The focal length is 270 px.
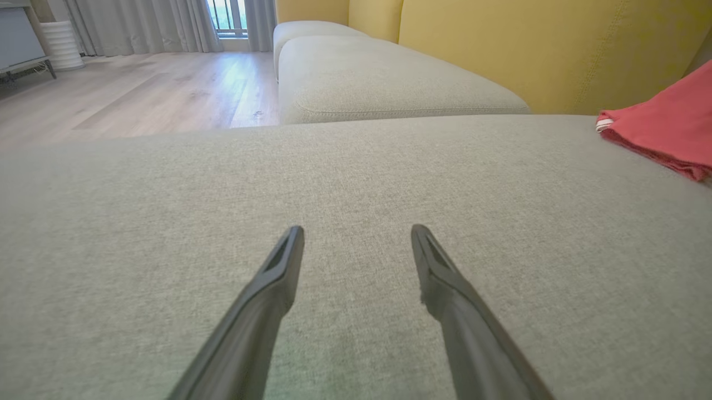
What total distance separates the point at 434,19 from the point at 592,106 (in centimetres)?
73.5

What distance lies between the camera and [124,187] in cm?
18.9

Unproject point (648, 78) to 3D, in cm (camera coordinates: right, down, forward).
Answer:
(61.8, -28.3, 53.5)

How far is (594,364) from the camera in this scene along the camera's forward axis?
0.354 ft

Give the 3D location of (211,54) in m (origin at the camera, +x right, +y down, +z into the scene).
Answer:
(-1.530, -1.660, 2.806)

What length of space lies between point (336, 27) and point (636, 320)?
77.50 inches

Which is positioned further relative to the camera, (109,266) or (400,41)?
(400,41)

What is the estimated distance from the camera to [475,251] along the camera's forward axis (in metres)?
0.151

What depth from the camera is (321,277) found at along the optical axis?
133 mm

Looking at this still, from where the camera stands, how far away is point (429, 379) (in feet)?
0.334

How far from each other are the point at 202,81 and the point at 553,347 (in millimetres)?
2340

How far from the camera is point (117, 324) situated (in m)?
0.111

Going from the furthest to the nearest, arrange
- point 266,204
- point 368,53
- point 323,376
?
1. point 368,53
2. point 266,204
3. point 323,376

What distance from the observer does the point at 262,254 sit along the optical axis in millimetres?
143

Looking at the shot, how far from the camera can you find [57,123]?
1.230 m

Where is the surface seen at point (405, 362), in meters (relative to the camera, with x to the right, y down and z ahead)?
(0.020, 0.060, 0.106)

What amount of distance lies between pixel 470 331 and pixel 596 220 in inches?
6.95

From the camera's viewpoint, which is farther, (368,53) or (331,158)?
(368,53)

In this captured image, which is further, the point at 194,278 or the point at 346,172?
the point at 346,172

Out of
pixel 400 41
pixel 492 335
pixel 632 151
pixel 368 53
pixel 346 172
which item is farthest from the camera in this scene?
pixel 400 41

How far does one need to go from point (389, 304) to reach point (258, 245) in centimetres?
7.6

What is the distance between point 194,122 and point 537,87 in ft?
4.496

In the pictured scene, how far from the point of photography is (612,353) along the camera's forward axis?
112 millimetres
